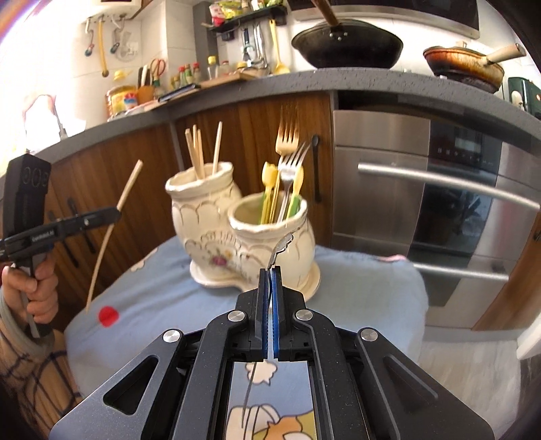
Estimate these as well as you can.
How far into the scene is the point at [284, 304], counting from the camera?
89 millimetres.

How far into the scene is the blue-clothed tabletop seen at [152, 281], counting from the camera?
283 millimetres.

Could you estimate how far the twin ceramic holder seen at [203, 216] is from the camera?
208 millimetres.

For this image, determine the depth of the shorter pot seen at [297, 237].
191 millimetres.

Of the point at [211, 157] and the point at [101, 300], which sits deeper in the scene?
The point at [211, 157].

